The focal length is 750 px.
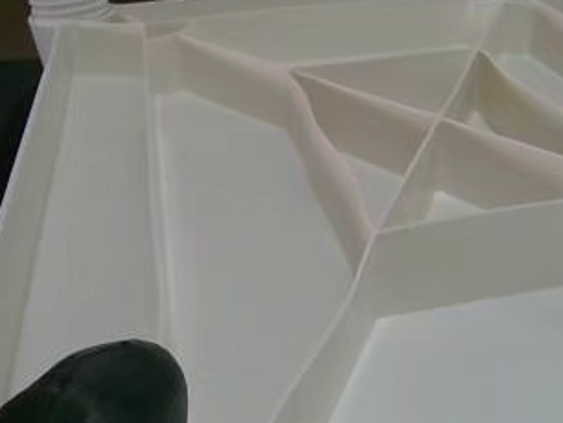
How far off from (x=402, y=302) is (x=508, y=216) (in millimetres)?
37

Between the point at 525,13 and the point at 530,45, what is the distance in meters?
0.017

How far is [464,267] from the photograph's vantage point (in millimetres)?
206

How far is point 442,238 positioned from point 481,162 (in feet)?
0.212

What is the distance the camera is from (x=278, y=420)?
0.155 m

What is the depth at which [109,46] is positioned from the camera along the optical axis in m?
0.392

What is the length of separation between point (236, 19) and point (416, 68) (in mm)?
107

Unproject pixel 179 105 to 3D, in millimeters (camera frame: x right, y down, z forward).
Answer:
(-48, -50, 368)

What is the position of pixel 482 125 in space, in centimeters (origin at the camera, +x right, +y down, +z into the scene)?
(8.6, -3.6, 31.9)

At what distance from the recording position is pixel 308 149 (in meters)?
0.288

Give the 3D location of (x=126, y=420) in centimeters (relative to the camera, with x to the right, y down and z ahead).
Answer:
(-1.7, 2.4, 8.4)

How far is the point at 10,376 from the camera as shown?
7.89 inches

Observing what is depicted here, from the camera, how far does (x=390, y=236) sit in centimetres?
19.8

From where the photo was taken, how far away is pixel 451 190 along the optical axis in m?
0.263

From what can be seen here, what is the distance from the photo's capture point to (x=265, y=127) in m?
0.331

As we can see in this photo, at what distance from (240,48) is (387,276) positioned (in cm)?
22.9

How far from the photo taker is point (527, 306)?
20.8 centimetres

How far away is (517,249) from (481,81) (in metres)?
0.146
